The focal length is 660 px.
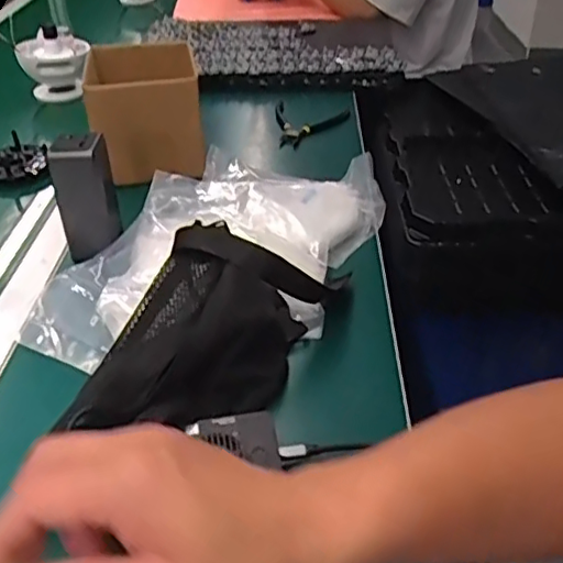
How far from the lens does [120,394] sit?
0.459 meters

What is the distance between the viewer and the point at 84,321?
605 millimetres

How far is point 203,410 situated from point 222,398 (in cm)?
1.9

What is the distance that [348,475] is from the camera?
310mm

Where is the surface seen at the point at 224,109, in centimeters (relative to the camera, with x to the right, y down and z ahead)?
(-8.5, -25.9, 99.2)

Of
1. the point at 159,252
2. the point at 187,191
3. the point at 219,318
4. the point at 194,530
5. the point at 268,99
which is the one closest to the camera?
the point at 194,530

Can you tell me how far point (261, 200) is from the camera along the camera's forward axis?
71.6 cm

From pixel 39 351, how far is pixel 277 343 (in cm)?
21.0

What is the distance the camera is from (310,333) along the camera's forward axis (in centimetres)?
59.6

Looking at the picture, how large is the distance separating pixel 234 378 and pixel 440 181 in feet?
1.591

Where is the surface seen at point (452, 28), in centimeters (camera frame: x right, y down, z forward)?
(29.5, -43.8, 113.2)

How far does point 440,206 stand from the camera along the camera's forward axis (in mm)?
844

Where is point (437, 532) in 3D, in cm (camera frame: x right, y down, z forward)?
(7.5, 12.1, 31.7)

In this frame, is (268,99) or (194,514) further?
(268,99)

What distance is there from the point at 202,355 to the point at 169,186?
11.23 inches

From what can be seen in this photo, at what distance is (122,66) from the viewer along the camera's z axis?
0.827 m

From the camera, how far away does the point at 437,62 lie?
49.29 inches

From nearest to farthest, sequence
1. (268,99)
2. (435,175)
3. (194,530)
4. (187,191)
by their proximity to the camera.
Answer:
(194,530), (187,191), (435,175), (268,99)

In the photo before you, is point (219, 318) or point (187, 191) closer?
point (219, 318)

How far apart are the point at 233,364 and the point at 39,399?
0.538ft

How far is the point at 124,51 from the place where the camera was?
813 millimetres

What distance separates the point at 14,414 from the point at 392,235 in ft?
1.606

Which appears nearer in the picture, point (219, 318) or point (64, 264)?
point (219, 318)
